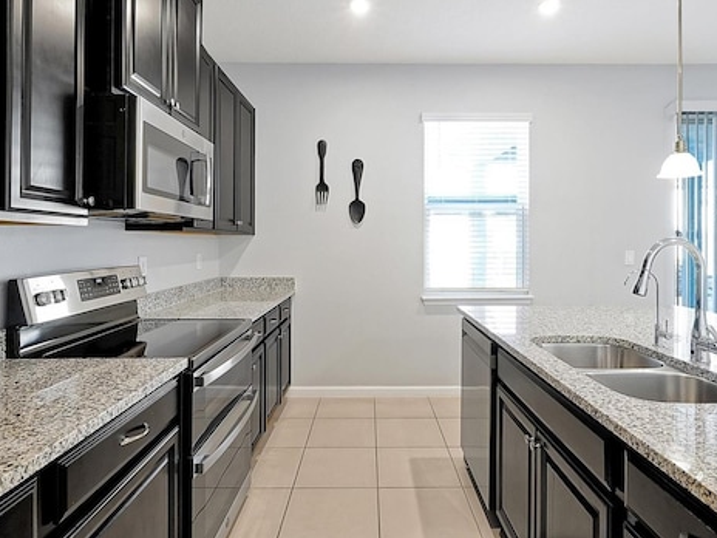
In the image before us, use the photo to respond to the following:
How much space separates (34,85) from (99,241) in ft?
3.74

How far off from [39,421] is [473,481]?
209 centimetres

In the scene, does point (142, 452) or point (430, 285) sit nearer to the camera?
point (142, 452)

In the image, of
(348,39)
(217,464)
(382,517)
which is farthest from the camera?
(348,39)

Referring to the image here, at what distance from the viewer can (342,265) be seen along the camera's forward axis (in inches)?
164

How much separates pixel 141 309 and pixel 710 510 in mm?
2591

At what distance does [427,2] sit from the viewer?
2.99m

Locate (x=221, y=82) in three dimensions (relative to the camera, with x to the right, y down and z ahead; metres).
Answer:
(-0.84, -1.16, 3.11)

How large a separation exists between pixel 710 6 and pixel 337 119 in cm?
268

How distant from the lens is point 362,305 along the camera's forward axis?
4163mm

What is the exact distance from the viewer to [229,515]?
7.17 feet

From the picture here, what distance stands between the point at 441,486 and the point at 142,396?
1847 millimetres

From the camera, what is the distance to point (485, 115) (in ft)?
13.2

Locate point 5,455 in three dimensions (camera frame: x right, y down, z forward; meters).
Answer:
(-0.60, 0.32, 0.91)

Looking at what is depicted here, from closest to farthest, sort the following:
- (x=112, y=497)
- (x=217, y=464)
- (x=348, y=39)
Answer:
(x=112, y=497)
(x=217, y=464)
(x=348, y=39)

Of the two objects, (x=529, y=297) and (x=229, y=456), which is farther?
(x=529, y=297)

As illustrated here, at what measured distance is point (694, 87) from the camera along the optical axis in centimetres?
390

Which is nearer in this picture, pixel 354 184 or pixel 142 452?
pixel 142 452

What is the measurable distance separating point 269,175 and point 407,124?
121 cm

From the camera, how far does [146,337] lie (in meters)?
2.13

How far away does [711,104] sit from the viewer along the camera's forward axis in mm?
3837

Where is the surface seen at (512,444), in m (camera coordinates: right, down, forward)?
(0.59, 0.67, 1.89)

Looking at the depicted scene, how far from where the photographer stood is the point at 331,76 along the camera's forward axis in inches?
161
